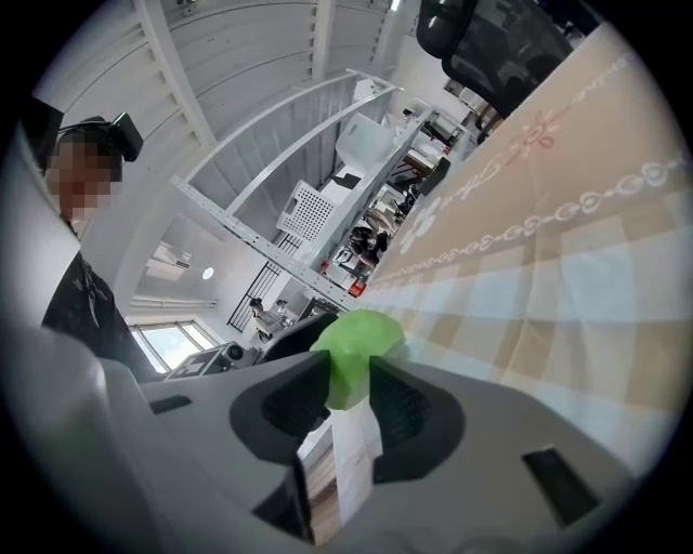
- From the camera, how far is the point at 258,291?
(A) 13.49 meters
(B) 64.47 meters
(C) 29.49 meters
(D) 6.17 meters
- (D)
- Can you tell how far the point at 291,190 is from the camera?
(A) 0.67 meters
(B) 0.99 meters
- (B)
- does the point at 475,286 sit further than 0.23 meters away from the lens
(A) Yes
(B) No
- (B)
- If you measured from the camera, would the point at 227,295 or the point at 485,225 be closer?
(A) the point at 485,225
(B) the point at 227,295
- (A)
